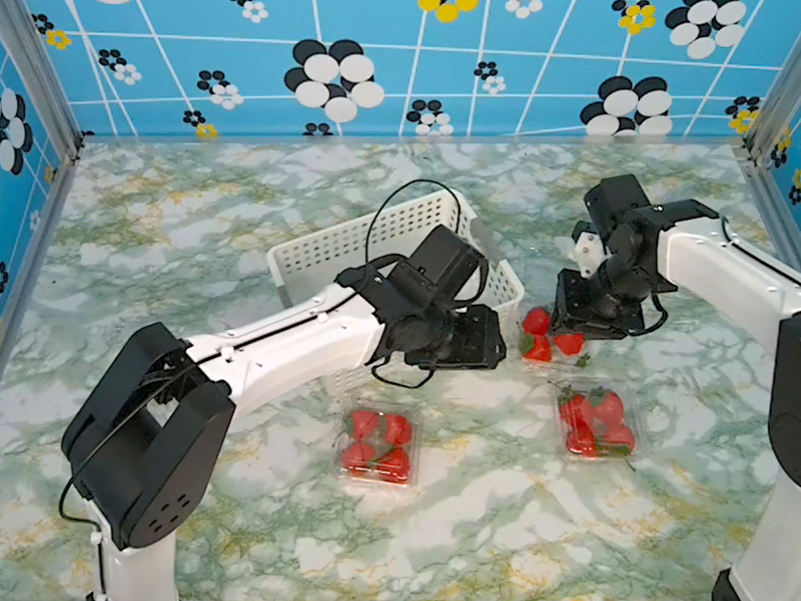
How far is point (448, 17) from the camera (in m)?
1.093
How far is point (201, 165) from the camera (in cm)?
120.2
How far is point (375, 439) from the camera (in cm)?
89.5
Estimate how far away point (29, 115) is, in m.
1.155
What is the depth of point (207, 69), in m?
1.168
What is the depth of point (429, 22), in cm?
109.3
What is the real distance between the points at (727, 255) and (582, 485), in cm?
38.9
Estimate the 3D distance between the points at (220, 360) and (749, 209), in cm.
95.9
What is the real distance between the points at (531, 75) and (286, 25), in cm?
40.4
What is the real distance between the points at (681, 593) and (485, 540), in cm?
21.7
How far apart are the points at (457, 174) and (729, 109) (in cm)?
48.2
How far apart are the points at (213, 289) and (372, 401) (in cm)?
28.9
